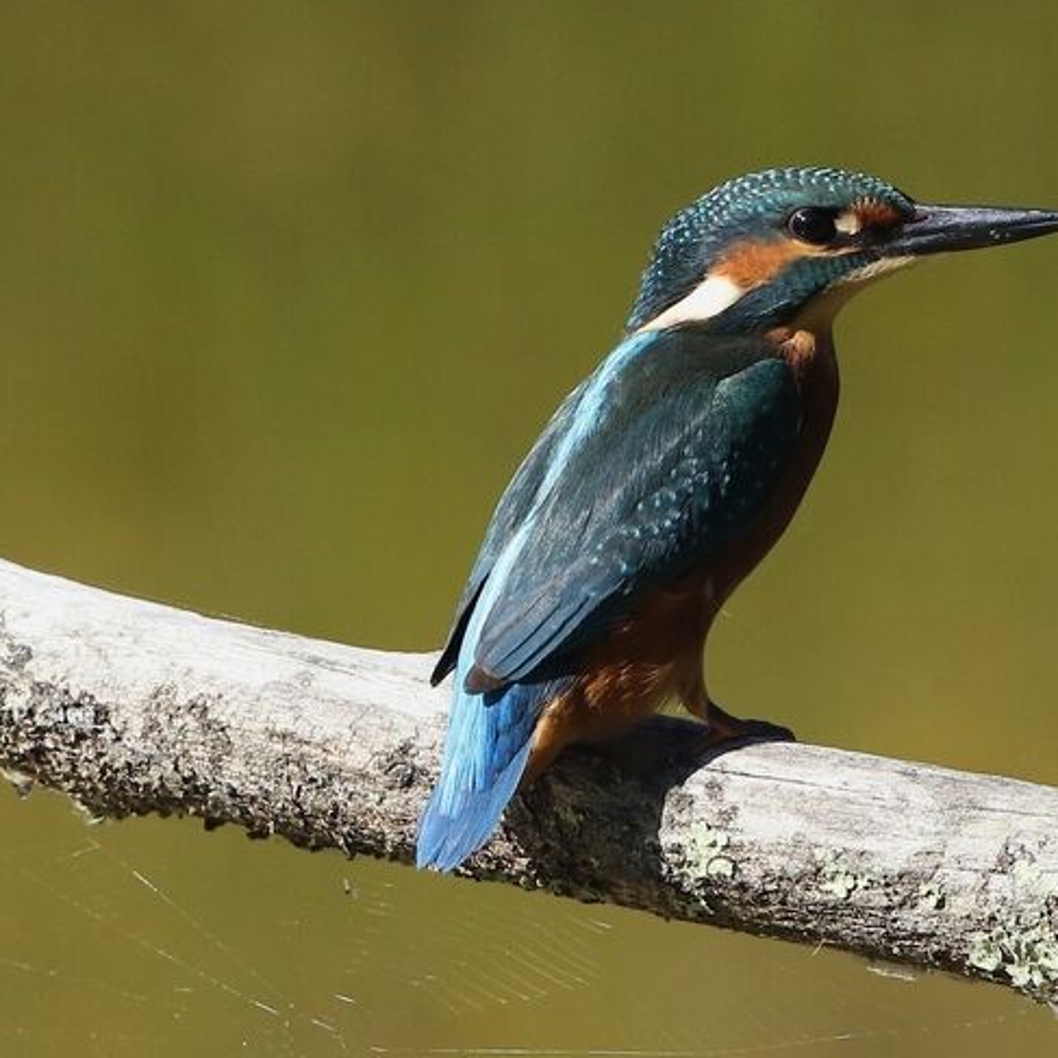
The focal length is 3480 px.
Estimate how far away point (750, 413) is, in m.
0.590
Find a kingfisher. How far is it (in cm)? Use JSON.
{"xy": [672, 481], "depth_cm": 57.7}
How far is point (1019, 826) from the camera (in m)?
0.521
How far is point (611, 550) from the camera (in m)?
0.571
